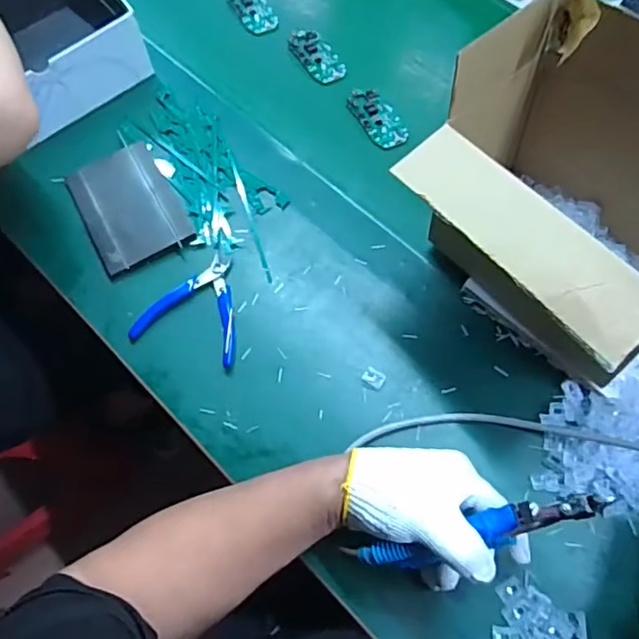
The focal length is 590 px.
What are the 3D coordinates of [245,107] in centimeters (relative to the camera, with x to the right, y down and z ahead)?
(-9.0, -25.9, 72.4)

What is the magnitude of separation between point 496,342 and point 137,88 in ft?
1.722

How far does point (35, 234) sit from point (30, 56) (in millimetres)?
306

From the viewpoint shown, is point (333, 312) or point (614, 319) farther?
point (333, 312)

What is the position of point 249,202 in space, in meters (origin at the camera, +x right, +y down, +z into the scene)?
(-0.078, -0.130, 0.659)

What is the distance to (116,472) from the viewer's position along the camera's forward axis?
1.089 meters

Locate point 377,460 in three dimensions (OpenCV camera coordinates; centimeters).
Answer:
(4.5, 10.8, 45.5)

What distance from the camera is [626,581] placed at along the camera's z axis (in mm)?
507

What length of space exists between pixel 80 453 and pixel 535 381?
2.683 feet

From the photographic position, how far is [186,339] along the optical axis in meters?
0.597

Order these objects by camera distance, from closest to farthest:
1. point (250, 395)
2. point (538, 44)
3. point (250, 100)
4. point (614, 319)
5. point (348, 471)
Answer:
point (614, 319) → point (348, 471) → point (538, 44) → point (250, 395) → point (250, 100)

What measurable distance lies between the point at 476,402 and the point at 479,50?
309 mm

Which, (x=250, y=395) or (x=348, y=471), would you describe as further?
(x=250, y=395)

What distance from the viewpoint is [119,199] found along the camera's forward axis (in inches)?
25.74

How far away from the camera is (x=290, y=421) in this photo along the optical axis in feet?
1.837

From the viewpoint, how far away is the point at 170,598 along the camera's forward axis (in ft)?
1.411

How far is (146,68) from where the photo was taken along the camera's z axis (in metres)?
0.733

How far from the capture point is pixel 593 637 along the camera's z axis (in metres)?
0.479

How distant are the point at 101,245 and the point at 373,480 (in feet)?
1.262

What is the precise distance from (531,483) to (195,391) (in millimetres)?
324

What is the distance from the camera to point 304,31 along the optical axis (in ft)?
2.578

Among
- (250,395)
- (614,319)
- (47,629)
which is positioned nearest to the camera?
(47,629)

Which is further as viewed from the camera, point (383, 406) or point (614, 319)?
point (383, 406)
